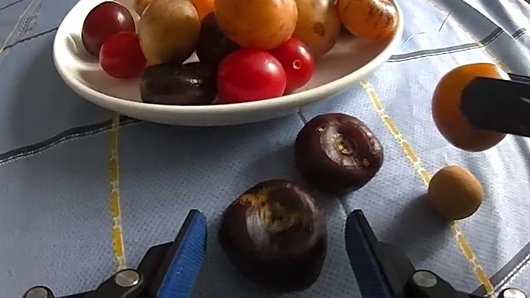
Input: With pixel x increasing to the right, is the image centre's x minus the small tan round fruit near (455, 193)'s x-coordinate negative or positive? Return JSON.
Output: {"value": "negative"}
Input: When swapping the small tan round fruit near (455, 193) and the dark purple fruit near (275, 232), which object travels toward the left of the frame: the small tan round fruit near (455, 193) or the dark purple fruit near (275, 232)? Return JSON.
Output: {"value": "the small tan round fruit"}
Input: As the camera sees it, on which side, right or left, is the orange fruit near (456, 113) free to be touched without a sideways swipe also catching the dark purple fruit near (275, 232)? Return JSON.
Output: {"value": "right"}
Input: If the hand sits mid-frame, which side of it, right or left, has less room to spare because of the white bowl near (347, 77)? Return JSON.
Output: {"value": "right"}
